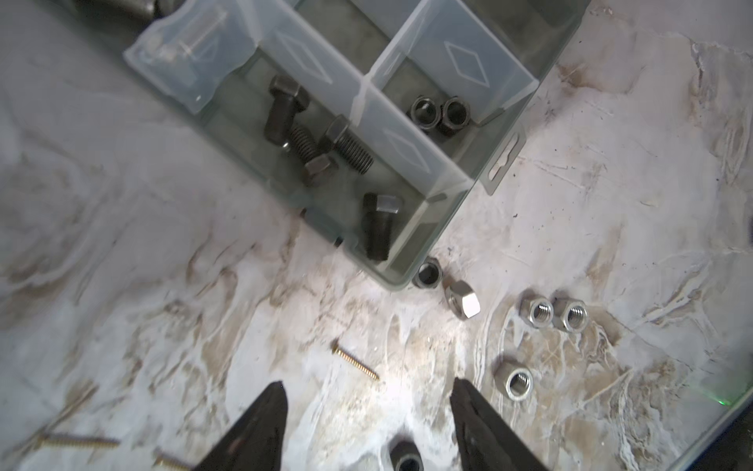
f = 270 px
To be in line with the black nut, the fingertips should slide 0.022 m to the right.
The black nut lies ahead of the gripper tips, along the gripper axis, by 0.046 m.
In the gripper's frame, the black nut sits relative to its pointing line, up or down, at 0.118 m down.
